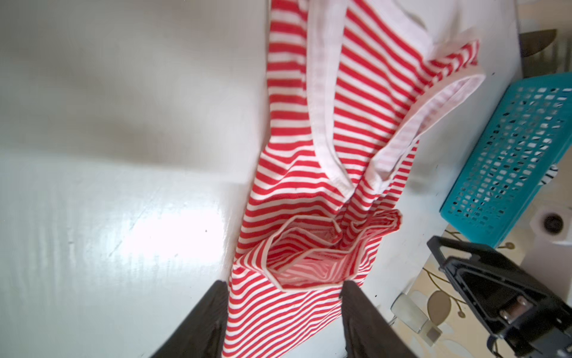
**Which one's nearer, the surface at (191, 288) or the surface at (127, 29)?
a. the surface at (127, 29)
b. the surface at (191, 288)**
a

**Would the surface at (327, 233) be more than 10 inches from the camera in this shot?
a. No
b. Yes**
a

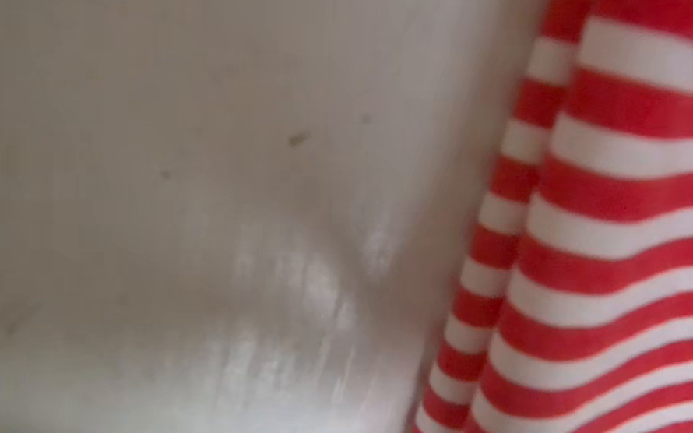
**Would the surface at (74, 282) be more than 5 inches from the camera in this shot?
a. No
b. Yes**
a

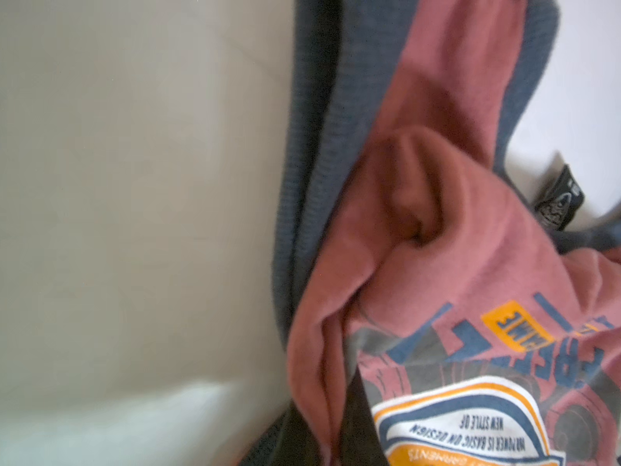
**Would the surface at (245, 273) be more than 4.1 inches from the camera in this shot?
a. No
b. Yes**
a

